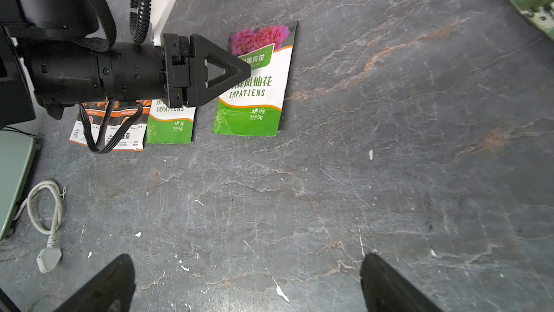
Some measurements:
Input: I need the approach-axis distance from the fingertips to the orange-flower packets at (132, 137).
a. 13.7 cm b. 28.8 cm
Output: b
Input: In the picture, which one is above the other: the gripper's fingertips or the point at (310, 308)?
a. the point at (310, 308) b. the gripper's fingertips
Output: b
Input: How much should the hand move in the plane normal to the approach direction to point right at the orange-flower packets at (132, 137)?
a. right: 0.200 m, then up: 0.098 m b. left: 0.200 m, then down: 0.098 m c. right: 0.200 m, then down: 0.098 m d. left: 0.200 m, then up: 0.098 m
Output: b
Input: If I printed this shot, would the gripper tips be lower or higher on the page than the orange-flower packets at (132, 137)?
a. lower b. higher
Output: a
